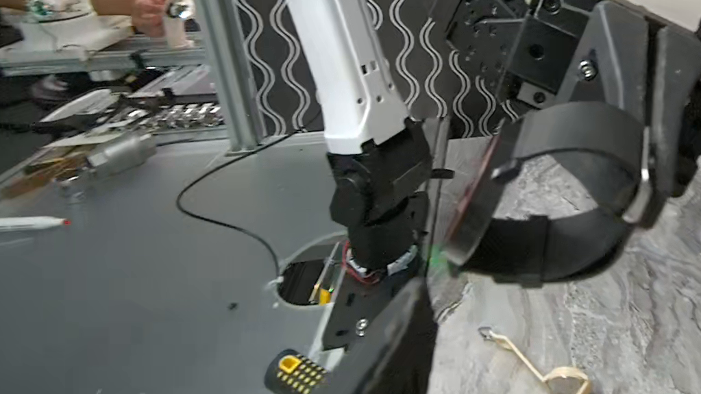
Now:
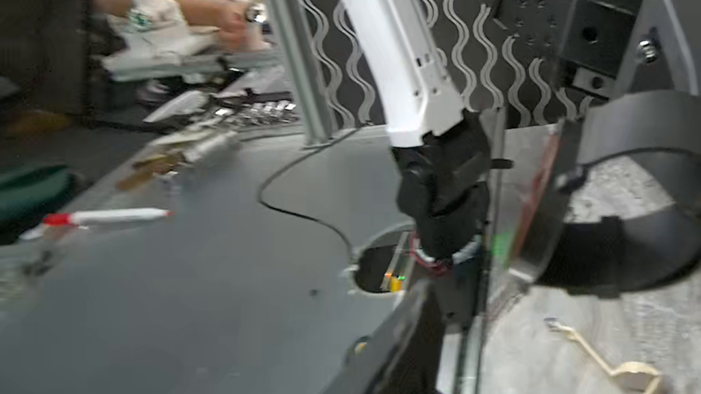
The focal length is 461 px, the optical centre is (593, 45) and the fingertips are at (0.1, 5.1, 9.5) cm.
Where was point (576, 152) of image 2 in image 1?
[512, 149]
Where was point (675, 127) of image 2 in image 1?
[602, 132]
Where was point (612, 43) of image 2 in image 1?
[555, 61]
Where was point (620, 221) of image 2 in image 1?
[548, 220]
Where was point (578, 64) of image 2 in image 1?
[523, 78]
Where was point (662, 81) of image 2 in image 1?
[595, 96]
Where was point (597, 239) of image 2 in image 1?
[524, 233]
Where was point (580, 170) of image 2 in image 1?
[513, 163]
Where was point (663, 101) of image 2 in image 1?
[594, 110]
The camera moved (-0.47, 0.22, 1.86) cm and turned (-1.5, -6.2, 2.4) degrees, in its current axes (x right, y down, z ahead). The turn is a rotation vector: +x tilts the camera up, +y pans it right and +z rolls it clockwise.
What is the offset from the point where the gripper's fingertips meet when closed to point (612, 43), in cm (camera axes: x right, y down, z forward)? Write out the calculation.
Match in image 1: (555, 61)
Lens distortion: small
Corrected for the turn = (555, 61) rotated by (1.5, 6.2, -2.4) degrees = (605, 49)
Disparity in x = 605 - 612 = -7 px, too small to triangulate
Depth: about 19.3 cm
Right of the camera = (x - centre x) * depth / focal length = (612 - 593) * 19.3 / 461 = 0.8 cm
Down from the camera = (y - centre y) * depth / focal length = (43 - 45) * 19.3 / 461 = -0.1 cm
From the fingertips = (right, down, depth) - fingertips = (0.8, -0.1, 19.3) - (0.1, 5.1, 9.5) = (0.7, -5.2, 9.8) cm
Between the fingers? no
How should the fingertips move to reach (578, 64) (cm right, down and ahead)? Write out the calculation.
Match in image 1: (523, 78)
Lens distortion: small
Corrected for the turn = (523, 78) rotated by (1.5, 6.2, -2.4) degrees = (575, 67)
Disparity in x = 575 - 578 = -3 px, too small to triangulate
Depth: about 19.8 cm
Right of the camera = (x - centre x) * depth / focal length = (578 - 593) * 19.8 / 461 = -0.6 cm
Down from the camera = (y - centre y) * depth / focal length = (64 - 45) * 19.8 / 461 = 0.8 cm
From the fingertips = (right, down, depth) - fingertips = (-0.6, 0.8, 19.8) - (0.1, 5.1, 9.5) = (-0.7, -4.3, 10.3) cm
Between the fingers? no
